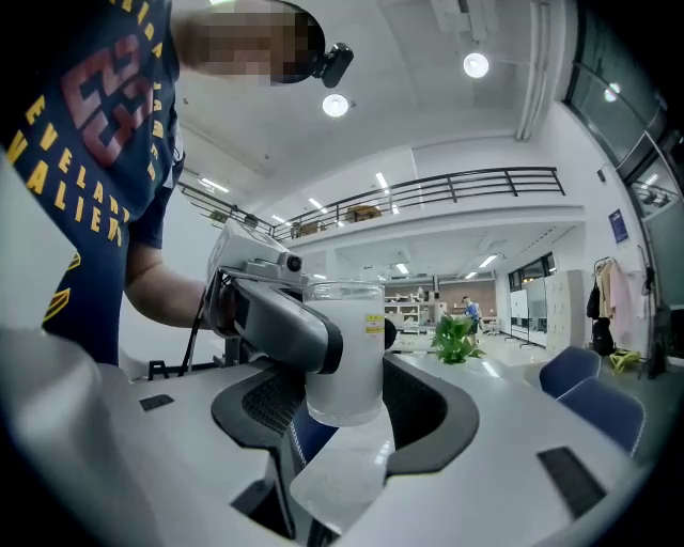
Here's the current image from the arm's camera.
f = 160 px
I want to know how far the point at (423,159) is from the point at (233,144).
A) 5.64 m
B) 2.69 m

A)

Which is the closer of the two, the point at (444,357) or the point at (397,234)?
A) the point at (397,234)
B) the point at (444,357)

B)

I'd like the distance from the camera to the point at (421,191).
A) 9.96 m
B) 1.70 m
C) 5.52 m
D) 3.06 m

D)

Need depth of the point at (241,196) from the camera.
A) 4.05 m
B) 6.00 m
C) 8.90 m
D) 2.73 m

B)

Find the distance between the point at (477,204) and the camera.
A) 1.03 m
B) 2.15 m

B)

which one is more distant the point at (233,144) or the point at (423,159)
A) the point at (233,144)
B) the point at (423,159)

A)

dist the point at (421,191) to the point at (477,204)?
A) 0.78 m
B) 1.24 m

B)

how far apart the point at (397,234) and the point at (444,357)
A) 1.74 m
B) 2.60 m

B)

